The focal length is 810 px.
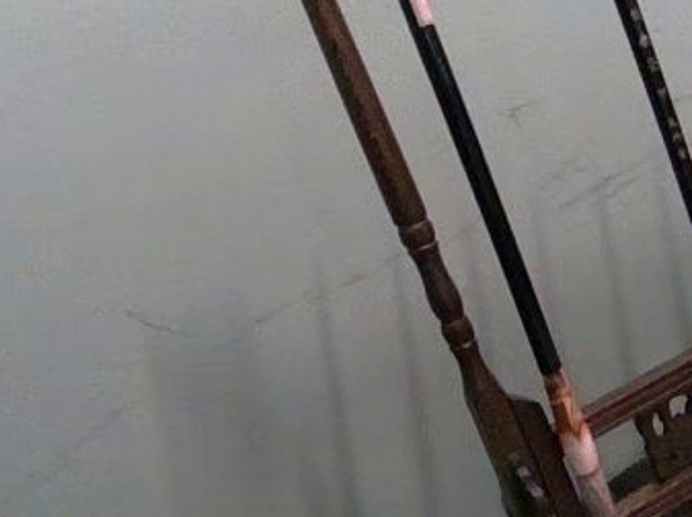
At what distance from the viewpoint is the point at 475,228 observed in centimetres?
41.5

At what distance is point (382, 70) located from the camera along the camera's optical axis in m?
0.395

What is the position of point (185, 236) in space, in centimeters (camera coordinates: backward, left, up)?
(-38.2, 7.4, 1.0)

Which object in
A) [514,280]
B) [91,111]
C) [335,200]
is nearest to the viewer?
[514,280]

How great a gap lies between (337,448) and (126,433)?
0.334 ft

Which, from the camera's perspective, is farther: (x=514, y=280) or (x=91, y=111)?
(x=91, y=111)

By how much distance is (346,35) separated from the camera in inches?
11.09

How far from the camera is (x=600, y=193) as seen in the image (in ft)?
1.402

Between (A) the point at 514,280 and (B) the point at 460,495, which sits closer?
(A) the point at 514,280

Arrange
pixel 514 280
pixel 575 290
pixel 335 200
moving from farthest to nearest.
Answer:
pixel 575 290 → pixel 335 200 → pixel 514 280

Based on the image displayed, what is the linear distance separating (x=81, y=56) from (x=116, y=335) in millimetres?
125

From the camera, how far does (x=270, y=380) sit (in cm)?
39.7

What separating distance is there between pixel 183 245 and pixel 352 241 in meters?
0.080

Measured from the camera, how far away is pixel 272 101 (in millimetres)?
384

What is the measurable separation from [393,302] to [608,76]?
0.167 m

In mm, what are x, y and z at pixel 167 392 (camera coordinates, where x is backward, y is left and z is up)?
(-386, 83, -63)

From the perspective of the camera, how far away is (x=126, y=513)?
386mm

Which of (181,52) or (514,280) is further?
(181,52)

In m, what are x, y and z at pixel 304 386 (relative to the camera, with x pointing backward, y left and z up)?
(-0.401, 0.020, -0.063)

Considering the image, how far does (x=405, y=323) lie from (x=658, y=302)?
14.8 cm

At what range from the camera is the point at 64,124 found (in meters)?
0.364

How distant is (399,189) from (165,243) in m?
0.137

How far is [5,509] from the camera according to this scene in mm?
372
